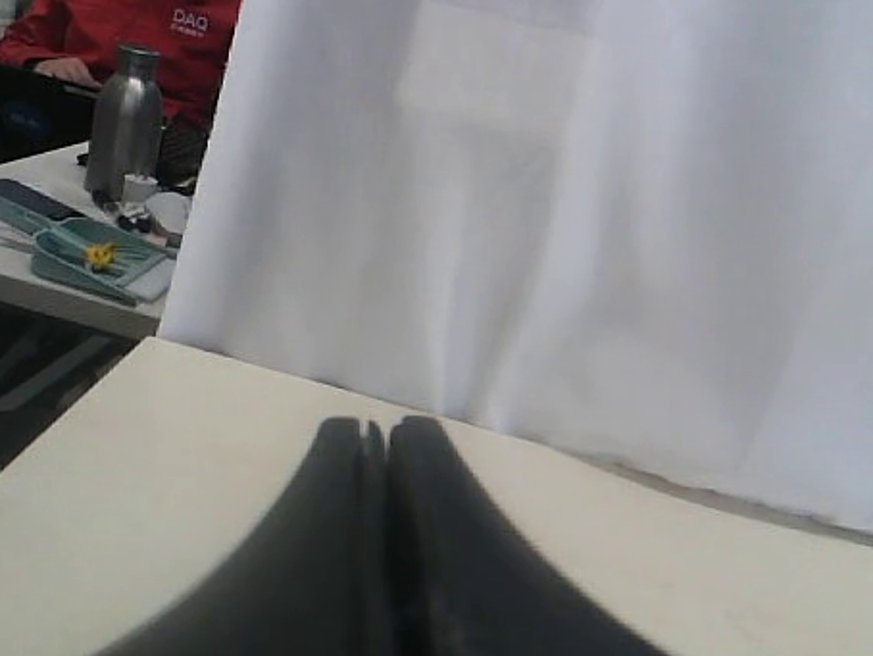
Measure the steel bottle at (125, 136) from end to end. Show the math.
Physical size ≈ 17.7 cm
Opposite edges: (115, 211), (139, 47)
Apparent size = √((139 − 115)² + (211 − 47)²) = 166 px
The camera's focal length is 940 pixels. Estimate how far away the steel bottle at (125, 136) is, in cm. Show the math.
Depth = focal length × physical size / apparent size = 940 × 17.7 / 166 = 100.2 cm
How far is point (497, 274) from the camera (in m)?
0.637
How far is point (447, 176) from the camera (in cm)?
62.3
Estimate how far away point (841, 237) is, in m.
0.598
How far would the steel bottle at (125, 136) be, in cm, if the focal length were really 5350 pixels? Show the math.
Depth = focal length × physical size / apparent size = 5350 × 17.7 / 166 = 570.5 cm
